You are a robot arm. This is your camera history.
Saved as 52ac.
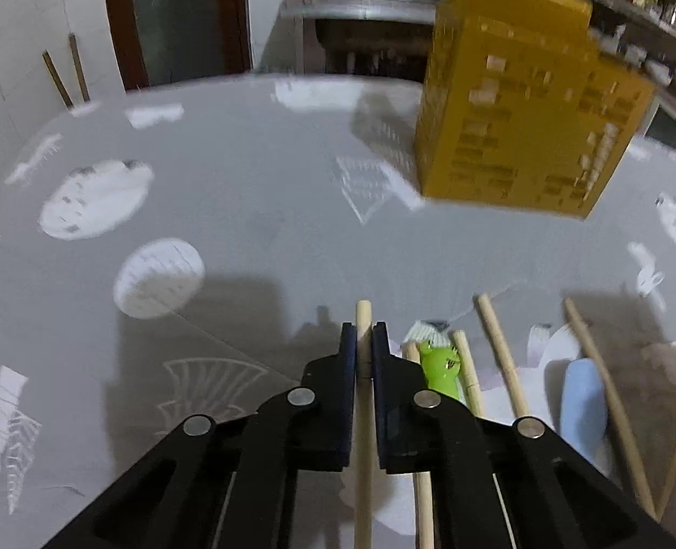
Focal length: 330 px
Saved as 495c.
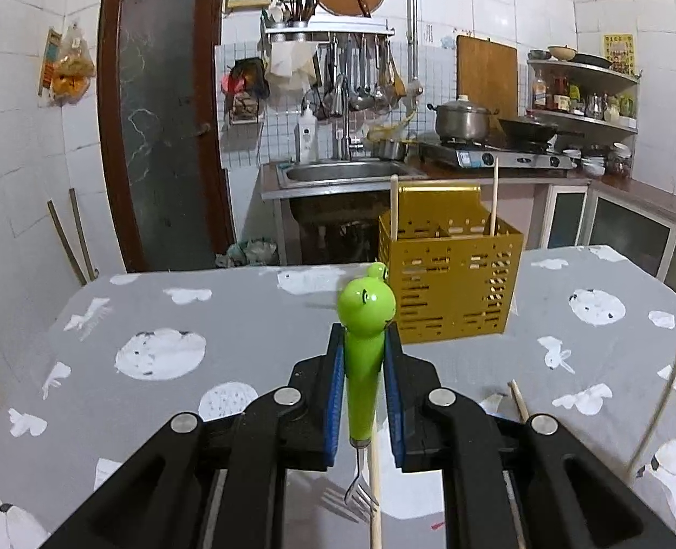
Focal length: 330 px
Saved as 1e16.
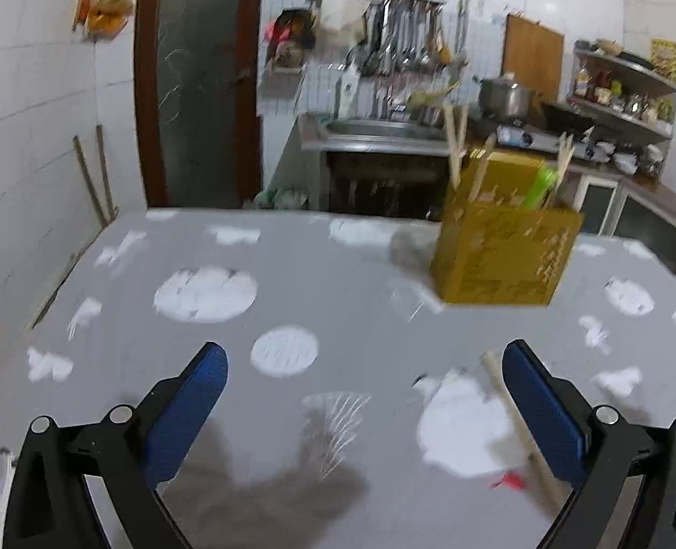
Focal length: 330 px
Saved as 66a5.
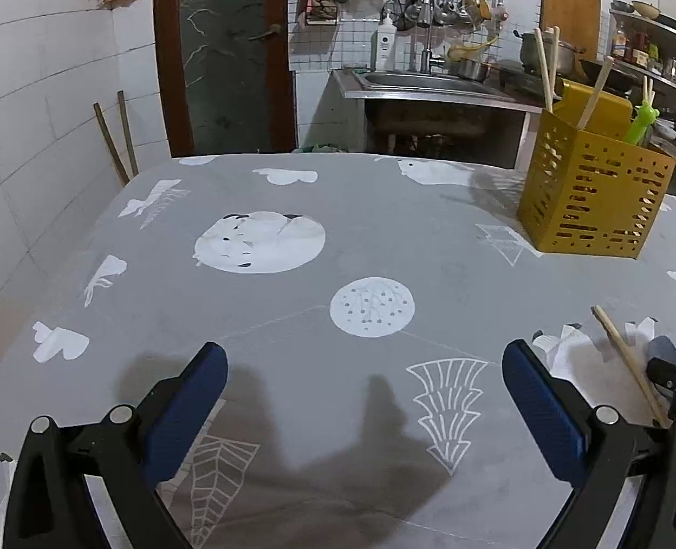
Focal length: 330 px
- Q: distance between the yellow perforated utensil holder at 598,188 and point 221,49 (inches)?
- The straight-line distance between the yellow perforated utensil holder at 598,188 and point 221,49 is 59.7 inches.
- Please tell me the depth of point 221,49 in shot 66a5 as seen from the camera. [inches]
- The z-distance from the camera to point 221,49 in shot 66a5 is 46.0 inches.
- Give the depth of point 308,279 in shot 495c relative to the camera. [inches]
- The camera sees point 308,279 in shot 495c at a depth of 19.5 inches.
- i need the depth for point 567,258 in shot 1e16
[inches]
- Point 567,258 in shot 1e16 has a depth from the camera of 12.8 inches.
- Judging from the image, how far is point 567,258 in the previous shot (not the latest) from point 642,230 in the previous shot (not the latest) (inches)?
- A string stretched from point 567,258 in the previous shot (not the latest) to point 642,230 in the previous shot (not the latest) would measure 55.3 inches.
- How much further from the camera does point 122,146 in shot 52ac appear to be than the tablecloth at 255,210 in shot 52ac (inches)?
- Subtracting the depth of the tablecloth at 255,210 in shot 52ac from that of point 122,146 in shot 52ac gives 1.8 inches.
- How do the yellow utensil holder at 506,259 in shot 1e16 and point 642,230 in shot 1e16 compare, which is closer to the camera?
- Between the yellow utensil holder at 506,259 in shot 1e16 and point 642,230 in shot 1e16, the one more in the foreground is the yellow utensil holder at 506,259 in shot 1e16.
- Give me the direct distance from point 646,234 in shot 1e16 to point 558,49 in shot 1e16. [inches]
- Measured point to point, point 646,234 in shot 1e16 and point 558,49 in shot 1e16 are 44.8 inches apart.
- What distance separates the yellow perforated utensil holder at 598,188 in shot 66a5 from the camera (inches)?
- The range from the camera to the yellow perforated utensil holder at 598,188 in shot 66a5 is 9.1 inches.
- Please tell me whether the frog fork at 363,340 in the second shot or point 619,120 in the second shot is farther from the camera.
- Of the frog fork at 363,340 in the second shot and point 619,120 in the second shot, the more remote from the camera is point 619,120 in the second shot.
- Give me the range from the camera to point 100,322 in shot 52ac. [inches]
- The scene depth at point 100,322 in shot 52ac is 6.4 inches.
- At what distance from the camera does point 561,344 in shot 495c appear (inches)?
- The z-distance from the camera to point 561,344 in shot 495c is 13.1 inches.
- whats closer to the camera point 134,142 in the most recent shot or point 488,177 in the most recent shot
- Weighing point 134,142 in the most recent shot against point 488,177 in the most recent shot for camera distance, the nearer is point 488,177 in the most recent shot.
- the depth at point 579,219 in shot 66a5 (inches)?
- The camera sees point 579,219 in shot 66a5 at a depth of 10.1 inches.
